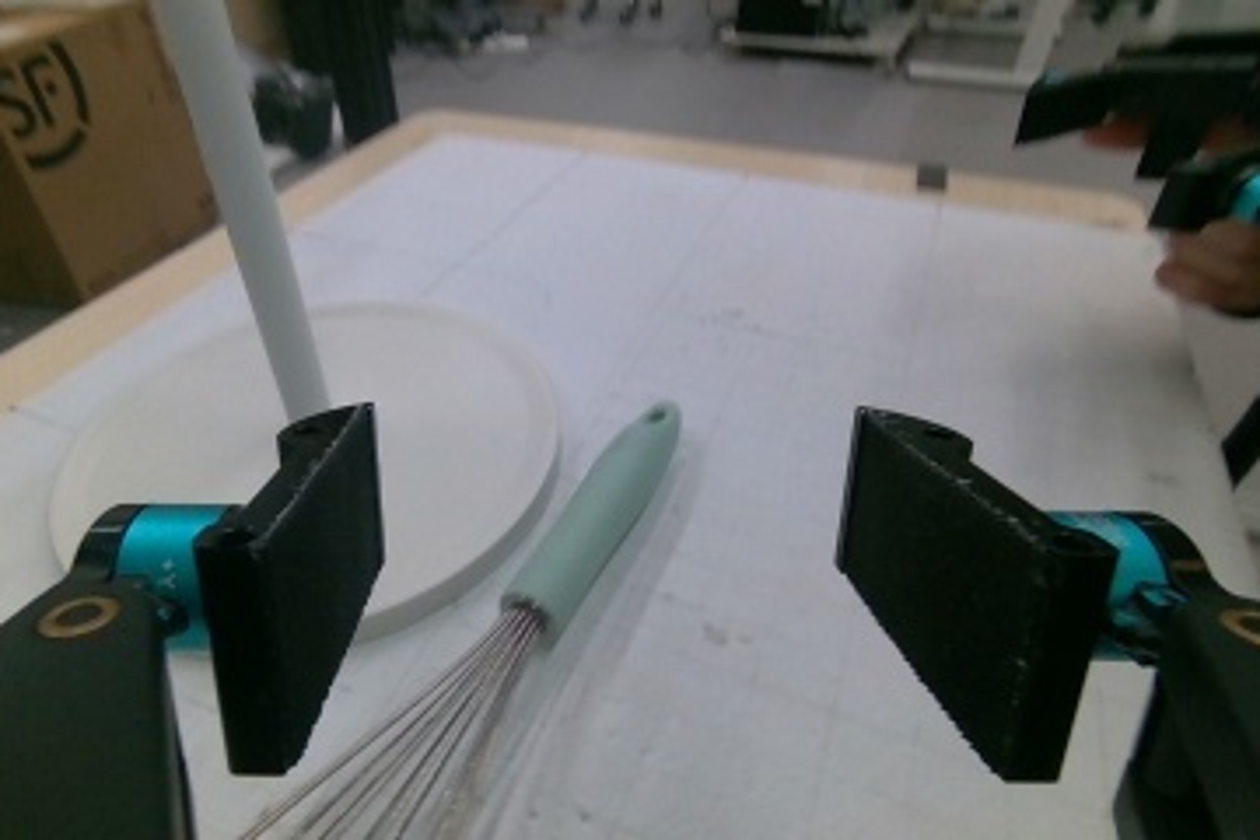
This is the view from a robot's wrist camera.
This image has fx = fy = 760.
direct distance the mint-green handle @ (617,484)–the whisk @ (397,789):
4.9 in.
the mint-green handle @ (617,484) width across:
0.8 in.
